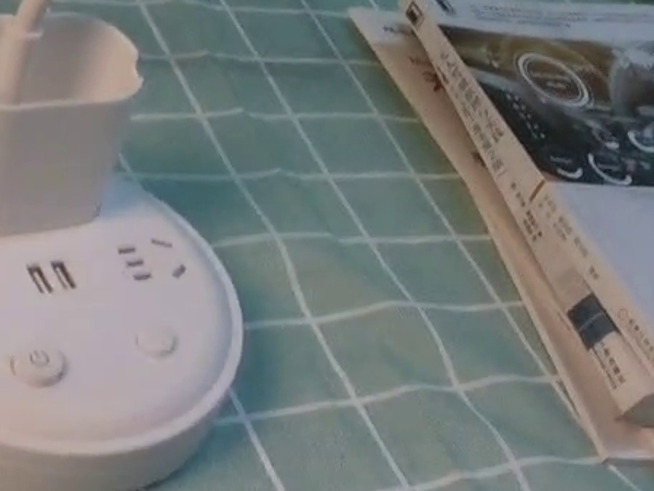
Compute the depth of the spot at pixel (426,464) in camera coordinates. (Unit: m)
0.473 m
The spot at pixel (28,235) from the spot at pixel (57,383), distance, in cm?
6.4 cm
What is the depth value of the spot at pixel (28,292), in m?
0.423 m
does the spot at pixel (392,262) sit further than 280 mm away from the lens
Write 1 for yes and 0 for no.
1
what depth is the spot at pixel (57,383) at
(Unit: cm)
40.0 cm
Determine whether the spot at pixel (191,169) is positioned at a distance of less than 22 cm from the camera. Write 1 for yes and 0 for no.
0
